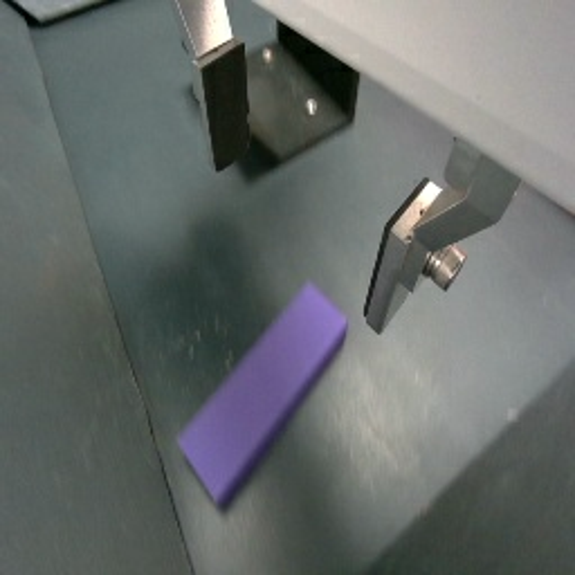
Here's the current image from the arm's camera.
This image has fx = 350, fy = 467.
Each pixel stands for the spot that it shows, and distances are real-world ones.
1. How far from the spot at pixel (239, 497) is the spot at pixel (306, 227)?
14.5 cm
2. Of the spot at pixel (239, 497) and the spot at pixel (64, 266), which is a longer way from the camera?
the spot at pixel (64, 266)
3. Check whether the distance from the camera to the spot at pixel (239, 239) exceeds 20 cm. Write 1 for yes and 0 for no.
1
4. For this photo, is the spot at pixel (306, 227) or the spot at pixel (75, 144) closer to the camera?
the spot at pixel (306, 227)
